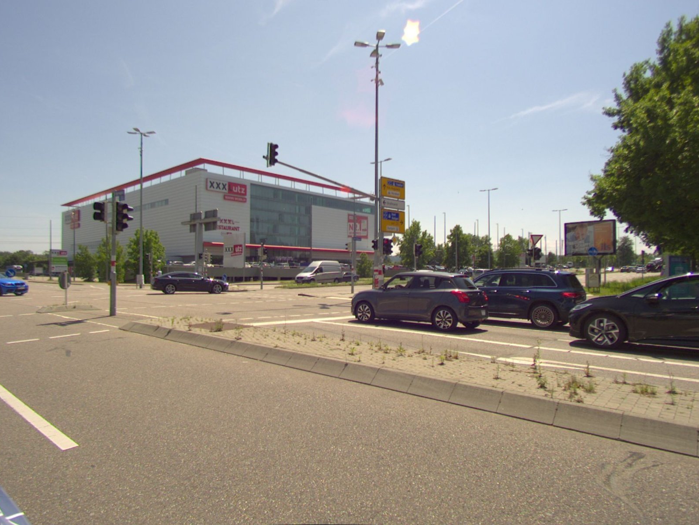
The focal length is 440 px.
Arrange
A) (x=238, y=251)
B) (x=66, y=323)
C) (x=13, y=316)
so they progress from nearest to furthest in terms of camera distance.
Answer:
(x=66, y=323), (x=13, y=316), (x=238, y=251)

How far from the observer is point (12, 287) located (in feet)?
76.8

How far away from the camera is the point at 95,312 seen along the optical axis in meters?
13.6

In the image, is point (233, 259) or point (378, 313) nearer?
point (378, 313)

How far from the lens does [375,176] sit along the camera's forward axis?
971 inches

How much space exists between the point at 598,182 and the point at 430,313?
21.1 metres

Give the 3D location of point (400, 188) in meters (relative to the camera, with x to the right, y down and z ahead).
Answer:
(2.76, -3.88, 23.79)

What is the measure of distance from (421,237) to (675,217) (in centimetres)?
5635

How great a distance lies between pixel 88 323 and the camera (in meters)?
10.8

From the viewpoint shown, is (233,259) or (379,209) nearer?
(379,209)

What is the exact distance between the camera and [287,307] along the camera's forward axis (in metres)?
17.6

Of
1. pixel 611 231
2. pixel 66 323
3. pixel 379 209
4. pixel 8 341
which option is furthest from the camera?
pixel 611 231

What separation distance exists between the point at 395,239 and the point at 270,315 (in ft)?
36.1

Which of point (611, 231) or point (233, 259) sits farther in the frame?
point (233, 259)

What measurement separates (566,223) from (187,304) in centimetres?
3292

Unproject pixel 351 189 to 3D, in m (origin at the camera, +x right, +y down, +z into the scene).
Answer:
(0.09, -3.40, 21.02)

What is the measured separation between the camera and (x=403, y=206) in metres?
23.9

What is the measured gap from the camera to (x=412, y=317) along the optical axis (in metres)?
11.4

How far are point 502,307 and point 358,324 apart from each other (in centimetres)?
440

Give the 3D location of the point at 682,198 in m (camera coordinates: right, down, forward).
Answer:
(16.62, -3.10, 22.81)

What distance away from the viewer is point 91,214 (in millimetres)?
11783

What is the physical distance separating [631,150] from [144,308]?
925 inches

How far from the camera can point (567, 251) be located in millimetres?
38551
